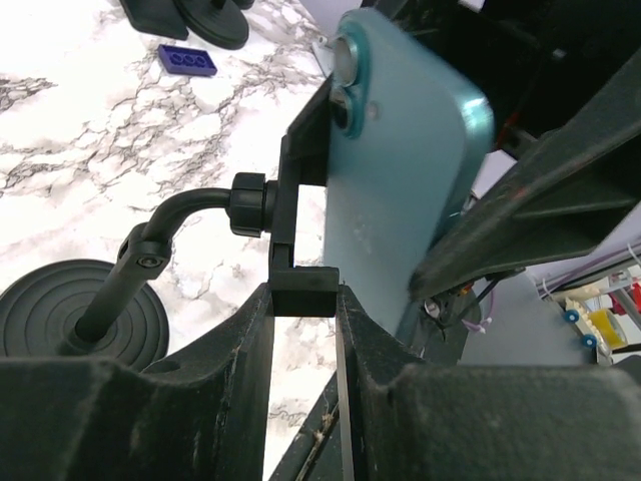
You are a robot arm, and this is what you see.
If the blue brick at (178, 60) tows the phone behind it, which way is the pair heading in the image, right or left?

Left

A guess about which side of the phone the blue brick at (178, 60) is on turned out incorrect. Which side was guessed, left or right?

Right

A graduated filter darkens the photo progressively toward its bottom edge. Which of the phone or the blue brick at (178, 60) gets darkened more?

The phone

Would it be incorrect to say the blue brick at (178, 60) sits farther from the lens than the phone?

No

